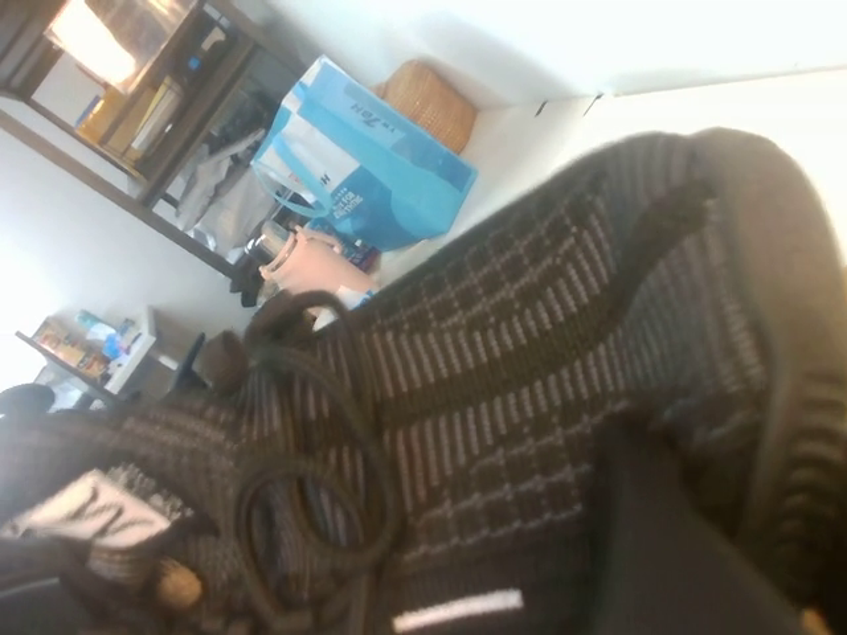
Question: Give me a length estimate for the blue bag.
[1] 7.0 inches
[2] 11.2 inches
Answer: 2

